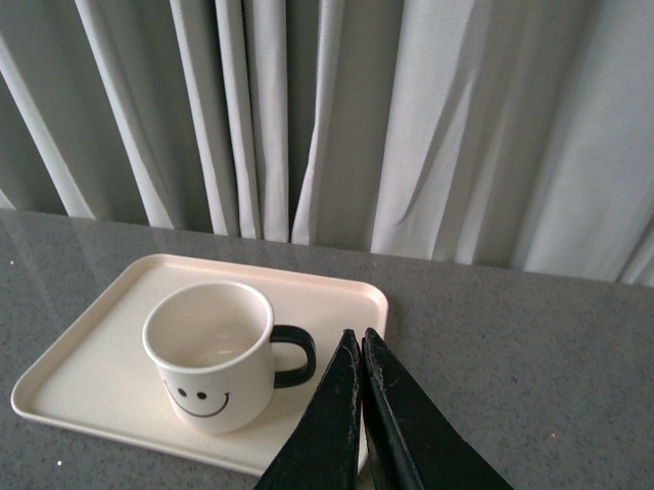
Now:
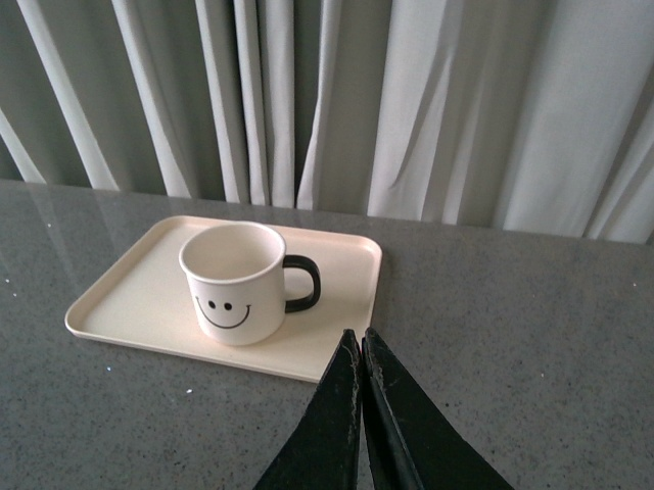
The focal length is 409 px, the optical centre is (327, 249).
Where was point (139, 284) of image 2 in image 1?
[106, 343]
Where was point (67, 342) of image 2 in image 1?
[13, 424]
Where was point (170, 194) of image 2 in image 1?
[151, 223]
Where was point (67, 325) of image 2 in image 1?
[13, 404]
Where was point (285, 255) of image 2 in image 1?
[274, 326]
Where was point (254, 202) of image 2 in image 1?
[244, 235]
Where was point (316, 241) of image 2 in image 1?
[312, 287]
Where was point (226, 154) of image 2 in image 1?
[211, 184]
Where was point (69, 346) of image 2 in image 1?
[15, 430]
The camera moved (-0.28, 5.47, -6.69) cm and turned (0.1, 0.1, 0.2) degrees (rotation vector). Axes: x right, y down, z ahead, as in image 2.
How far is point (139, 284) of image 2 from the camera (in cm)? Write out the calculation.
Match in image 1: (106, 343)
Lens distortion: small
With the camera's turn undone = (106, 343) rotated by (-0.1, -0.1, -0.2) degrees = (105, 345)
Parallax in y = 345 − 284 = 61 px
Pixels from centre = 345 − 249 = 96 px
Depth = (focal length × move down − pixels from centre × move ahead) / parallax = (409 × 5.47 − 96 × (-6.69)) / 61 = (2237.23 − (-642.24)) / 61 = 2879.47 / 61 = 47.2 cm
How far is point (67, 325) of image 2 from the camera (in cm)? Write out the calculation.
Match in image 1: (13, 404)
Lens distortion: small
With the camera's turn undone = (13, 404) rotated by (-0.1, -0.1, -0.2) degrees = (12, 406)
Parallax in y = 406 − 325 = 81 px
Pixels from centre = 406 − 249 = 157 px
Depth = (focal length × move down − pixels from centre × move ahead) / parallax = (409 × 5.47 − 157 × (-6.69)) / 81 = (2237.23 − (-1050.33)) / 81 = 3287.56 / 81 = 40.6 cm
